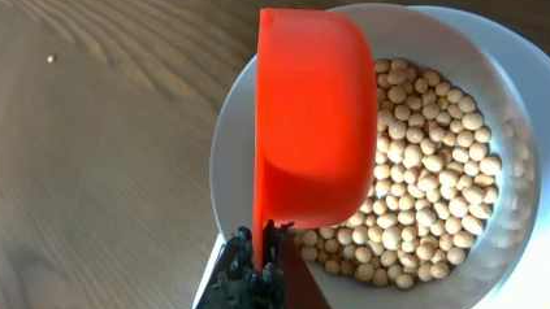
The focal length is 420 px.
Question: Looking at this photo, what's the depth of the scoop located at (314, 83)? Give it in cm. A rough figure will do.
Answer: About 10 centimetres

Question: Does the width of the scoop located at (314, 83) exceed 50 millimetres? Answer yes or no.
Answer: No

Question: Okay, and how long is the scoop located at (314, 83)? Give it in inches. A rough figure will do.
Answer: About 2 inches

